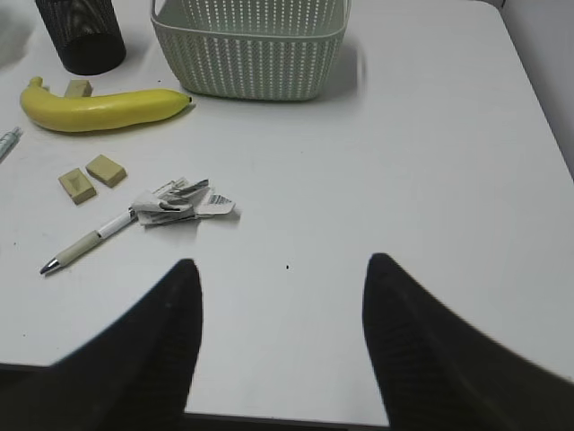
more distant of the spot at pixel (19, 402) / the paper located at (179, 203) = paper located at (179, 203)
